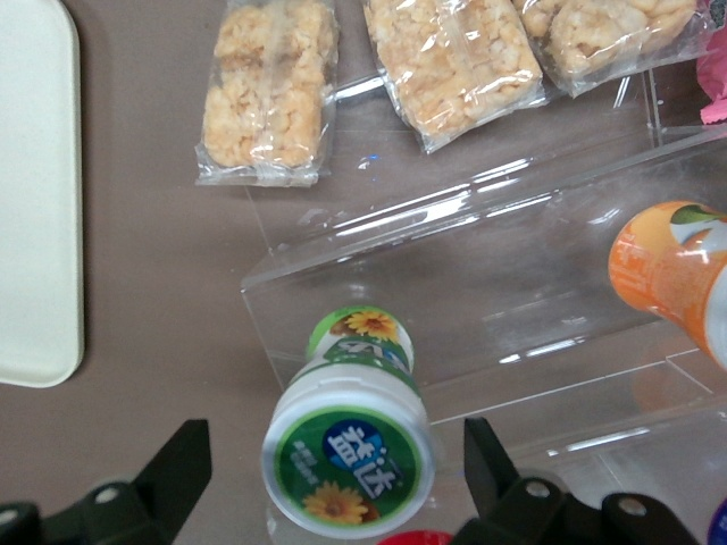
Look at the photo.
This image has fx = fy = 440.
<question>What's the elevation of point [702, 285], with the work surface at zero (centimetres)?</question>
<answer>14.9</answer>
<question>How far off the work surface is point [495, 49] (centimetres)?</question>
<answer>5.1</answer>
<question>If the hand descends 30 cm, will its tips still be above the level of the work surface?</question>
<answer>No.</answer>
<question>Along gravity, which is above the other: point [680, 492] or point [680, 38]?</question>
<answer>point [680, 492]</answer>
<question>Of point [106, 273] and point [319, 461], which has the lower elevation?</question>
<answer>point [106, 273]</answer>
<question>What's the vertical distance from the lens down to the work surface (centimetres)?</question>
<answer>28.4</answer>
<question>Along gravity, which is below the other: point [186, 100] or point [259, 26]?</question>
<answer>point [186, 100]</answer>
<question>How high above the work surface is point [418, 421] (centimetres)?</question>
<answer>16.7</answer>
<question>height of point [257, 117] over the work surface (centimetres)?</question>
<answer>5.4</answer>
